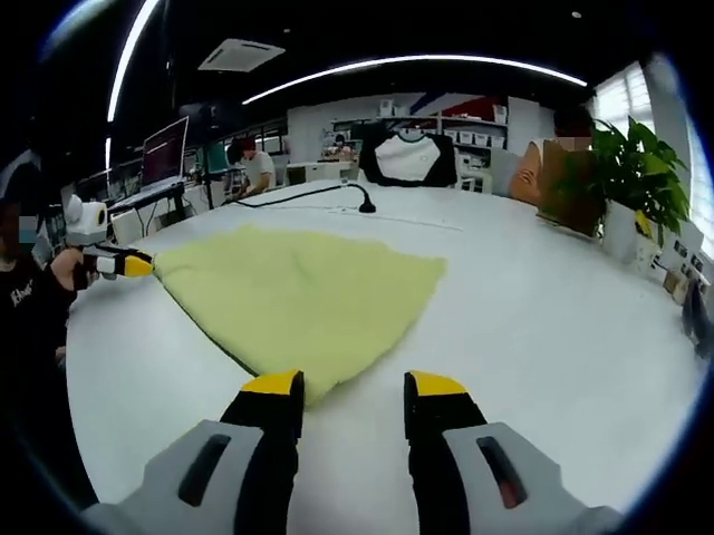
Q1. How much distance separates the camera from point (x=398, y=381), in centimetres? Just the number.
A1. 13.3

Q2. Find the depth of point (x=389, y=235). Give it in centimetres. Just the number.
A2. 37.1

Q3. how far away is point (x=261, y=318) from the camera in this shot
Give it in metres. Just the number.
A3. 0.189

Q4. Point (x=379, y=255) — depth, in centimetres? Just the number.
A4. 29.1

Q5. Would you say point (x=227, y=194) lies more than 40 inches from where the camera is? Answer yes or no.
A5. Yes.

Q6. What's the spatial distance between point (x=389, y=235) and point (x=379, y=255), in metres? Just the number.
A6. 0.091

